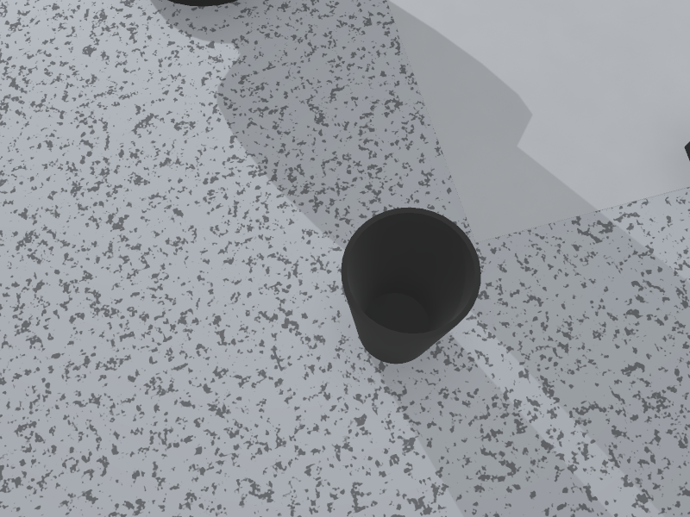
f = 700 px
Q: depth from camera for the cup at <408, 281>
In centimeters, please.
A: 43.2
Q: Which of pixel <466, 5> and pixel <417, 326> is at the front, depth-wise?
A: pixel <417, 326>
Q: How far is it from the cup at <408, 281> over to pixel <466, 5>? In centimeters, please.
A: 23.8
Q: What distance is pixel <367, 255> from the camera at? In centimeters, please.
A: 38.3
